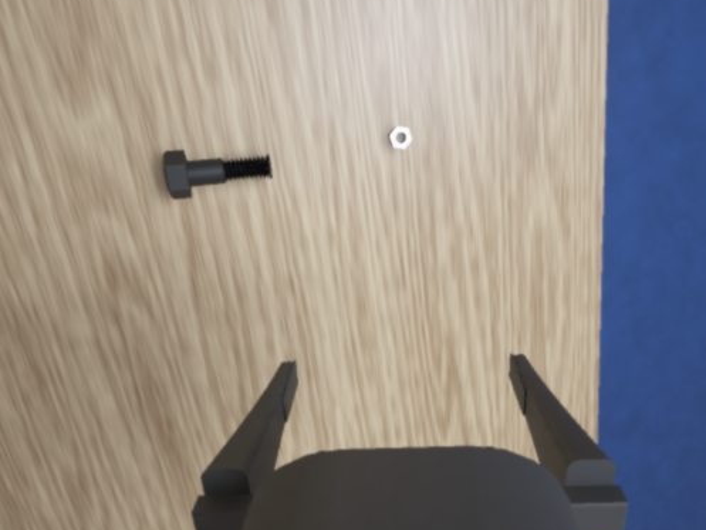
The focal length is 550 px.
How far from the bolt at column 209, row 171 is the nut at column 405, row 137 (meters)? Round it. 0.10
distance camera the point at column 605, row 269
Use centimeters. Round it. 113
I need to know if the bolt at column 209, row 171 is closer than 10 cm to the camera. nope
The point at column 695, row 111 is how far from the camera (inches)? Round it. 42
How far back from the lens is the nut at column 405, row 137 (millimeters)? 274
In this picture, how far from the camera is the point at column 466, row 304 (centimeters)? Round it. 31
